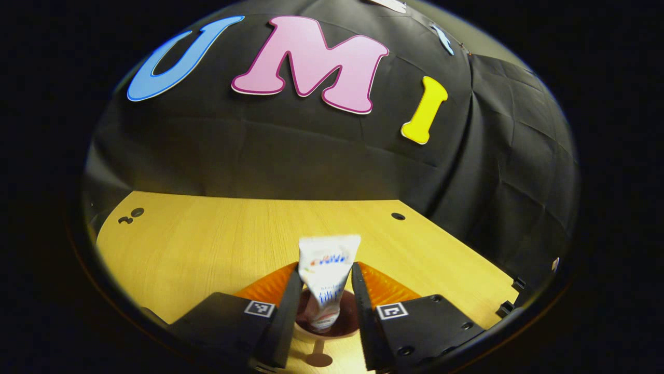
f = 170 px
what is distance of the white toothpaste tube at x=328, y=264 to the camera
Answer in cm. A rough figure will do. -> Approximately 11 cm.
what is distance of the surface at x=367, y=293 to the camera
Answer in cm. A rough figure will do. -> Approximately 8 cm.
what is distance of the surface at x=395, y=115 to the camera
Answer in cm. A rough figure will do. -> Approximately 43 cm.
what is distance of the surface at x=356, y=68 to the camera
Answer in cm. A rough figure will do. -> Approximately 31 cm.
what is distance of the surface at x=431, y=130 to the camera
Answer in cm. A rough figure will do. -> Approximately 51 cm.
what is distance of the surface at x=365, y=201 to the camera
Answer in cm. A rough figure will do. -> Approximately 60 cm.
